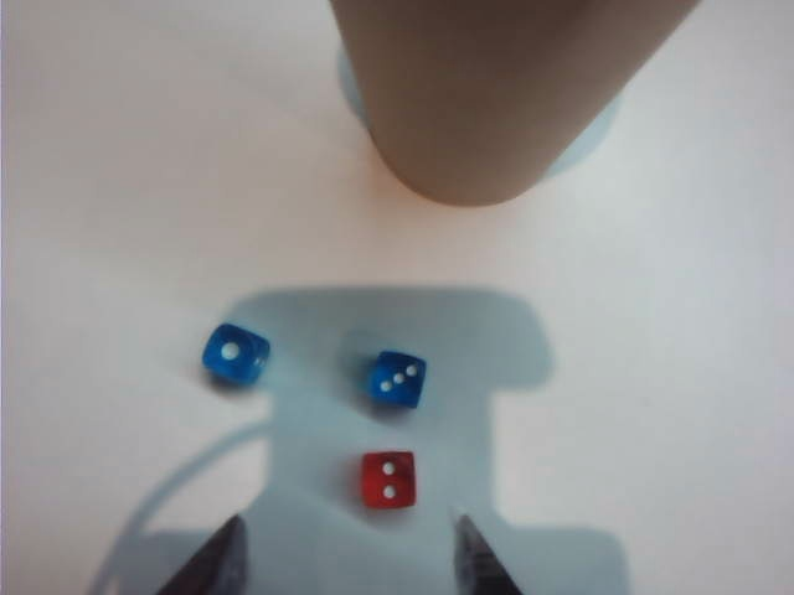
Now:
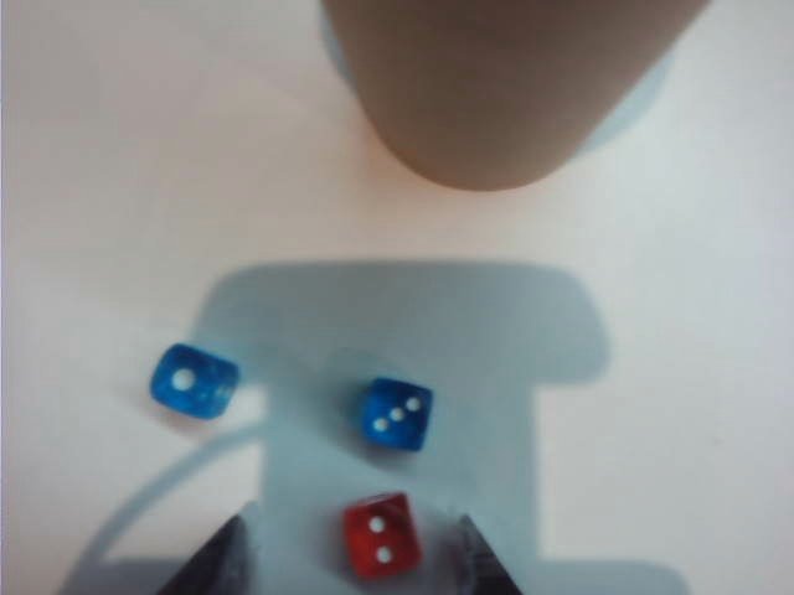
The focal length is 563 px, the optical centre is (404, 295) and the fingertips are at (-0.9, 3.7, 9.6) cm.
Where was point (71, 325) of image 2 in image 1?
[131, 310]
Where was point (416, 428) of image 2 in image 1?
[413, 390]
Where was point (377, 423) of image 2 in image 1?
[383, 385]
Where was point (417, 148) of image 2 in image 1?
[415, 172]
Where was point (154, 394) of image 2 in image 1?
[204, 363]
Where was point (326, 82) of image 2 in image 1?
[341, 116]
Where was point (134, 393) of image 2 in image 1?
[185, 364]
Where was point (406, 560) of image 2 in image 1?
[406, 500]
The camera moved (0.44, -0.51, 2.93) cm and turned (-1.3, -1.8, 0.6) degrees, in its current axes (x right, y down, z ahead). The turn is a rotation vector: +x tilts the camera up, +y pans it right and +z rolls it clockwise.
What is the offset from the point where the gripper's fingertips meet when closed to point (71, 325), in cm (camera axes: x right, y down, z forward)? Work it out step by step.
Match in image 1: (131, 310)
Lens distortion: small
With the camera's turn undone = (131, 310) rotated by (1.3, 1.8, -0.6) degrees = (153, 300)
Parallax in x = 153 - 71 = 82 px
Pixels from centre = 153 - 404 = -251 px
Depth = (focal length * move right - pixels from centre * move ahead) / parallax = (563 * 0.44 - (-251) * 2.93) / 82 = (247.72 - (-735.43)) / 82 = 983.15 / 82 = 12.0 cm
Right of the camera = (x - centre x) * depth / focal length = (71 - 404) * 12.0 / 563 = -7.1 cm
Down from the camera = (y - centre y) * depth / focal length = (325 - 295) * 12.0 / 563 = 0.6 cm
From the fingertips = (right, down, depth) - fingertips = (-7.1, 0.6, 12.0) - (-0.9, 3.7, 9.6) = (-6.2, -3.1, 2.4) cm
Would the fingertips close on that exact spot? no
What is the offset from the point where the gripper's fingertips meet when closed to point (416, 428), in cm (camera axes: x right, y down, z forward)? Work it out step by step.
Match in image 1: (413, 390)
Lens distortion: small
With the camera's turn undone = (413, 390) rotated by (1.3, 1.8, -0.6) degrees = (432, 377)
Parallax in y = 377 - 428 = -51 px
Pixels from centre = 377 - 295 = 82 px
Depth = (focal length * move down - pixels from centre * move ahead) / parallax = (563 * (-0.51) - 82 * 2.93) / (-51) = (-287.13 - 240.26) / (-51) = -527.39 / (-51) = 10.3 cm
Right of the camera = (x - centre x) * depth / focal length = (416 - 404) * 10.3 / 563 = 0.2 cm
Down from the camera = (y - centre y) * depth / focal length = (428 - 295) * 10.3 / 563 = 2.4 cm
From the fingertips = (right, down, depth) - fingertips = (0.2, 2.4, 10.3) - (-0.9, 3.7, 9.6) = (1.1, -1.3, 0.7) cm
Would the fingertips close on that exact spot? maybe
